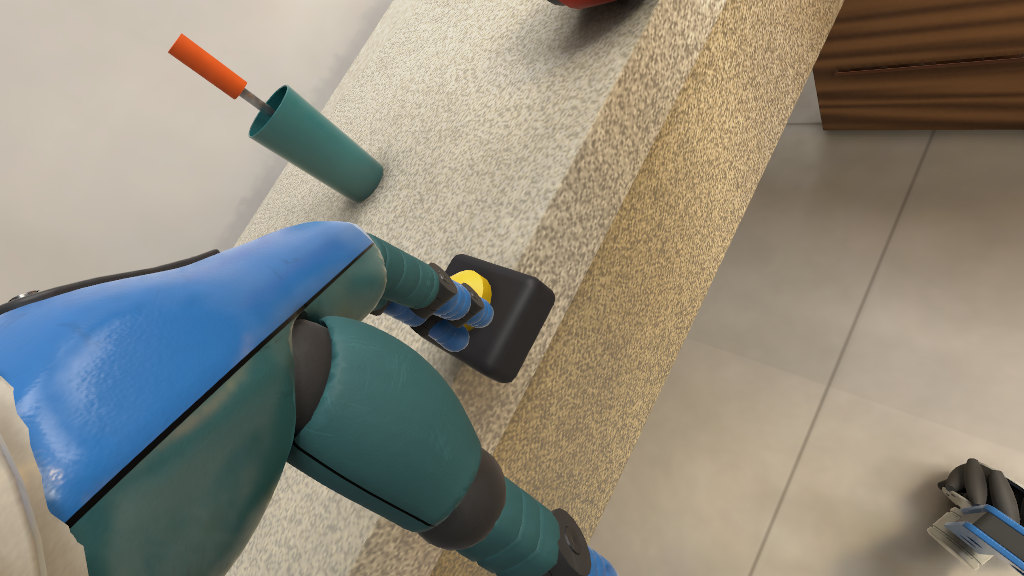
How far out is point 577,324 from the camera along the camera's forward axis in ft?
1.508

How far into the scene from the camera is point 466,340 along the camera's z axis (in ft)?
0.702

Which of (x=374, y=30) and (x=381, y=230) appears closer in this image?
(x=381, y=230)

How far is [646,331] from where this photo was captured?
556mm

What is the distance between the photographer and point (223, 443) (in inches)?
2.28

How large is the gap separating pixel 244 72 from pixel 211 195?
8.62 inches

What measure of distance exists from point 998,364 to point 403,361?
1029 millimetres

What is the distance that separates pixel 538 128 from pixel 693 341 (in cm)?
79.3

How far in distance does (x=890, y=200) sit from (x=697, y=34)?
0.779 m

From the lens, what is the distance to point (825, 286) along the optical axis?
0.926 m

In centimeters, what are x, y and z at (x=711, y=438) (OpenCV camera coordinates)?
(40.7, 30.7, 92.9)

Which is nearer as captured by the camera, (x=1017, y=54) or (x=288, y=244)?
(x=288, y=244)

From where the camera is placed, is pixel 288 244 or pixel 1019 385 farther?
pixel 1019 385

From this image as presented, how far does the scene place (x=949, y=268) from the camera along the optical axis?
0.819m

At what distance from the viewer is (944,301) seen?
80.3cm

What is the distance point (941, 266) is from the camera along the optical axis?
82.7 cm

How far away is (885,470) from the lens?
75.3 cm

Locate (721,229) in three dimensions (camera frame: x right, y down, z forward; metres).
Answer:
(0.288, -0.080, 0.626)

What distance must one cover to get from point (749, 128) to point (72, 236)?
0.995 m

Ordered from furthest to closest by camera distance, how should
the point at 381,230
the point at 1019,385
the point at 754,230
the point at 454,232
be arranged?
the point at 754,230 > the point at 1019,385 > the point at 381,230 > the point at 454,232

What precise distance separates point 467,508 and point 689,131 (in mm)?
516

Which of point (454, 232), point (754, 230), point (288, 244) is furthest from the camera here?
point (754, 230)

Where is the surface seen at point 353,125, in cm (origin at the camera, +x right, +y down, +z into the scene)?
(-24.0, -24.6, 69.0)
